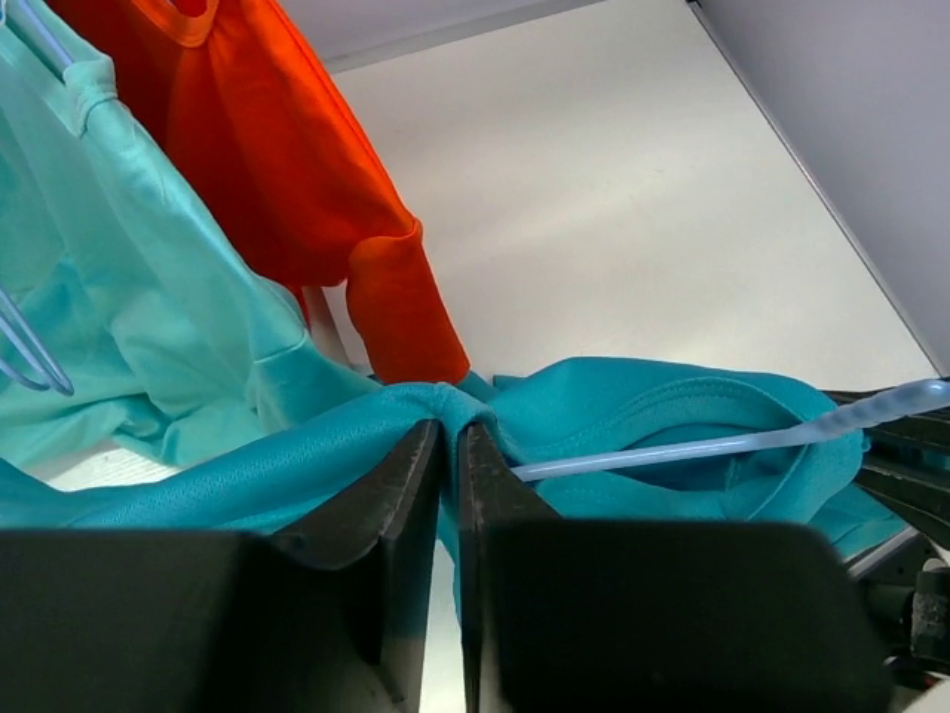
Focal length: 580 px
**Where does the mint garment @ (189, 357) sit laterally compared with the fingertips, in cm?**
left: 21.5 centimetres

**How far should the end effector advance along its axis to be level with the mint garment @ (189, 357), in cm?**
20.9 centimetres

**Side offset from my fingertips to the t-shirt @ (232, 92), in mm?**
left: 114 millimetres

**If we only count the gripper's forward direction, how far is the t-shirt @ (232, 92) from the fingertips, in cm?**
20.5 centimetres

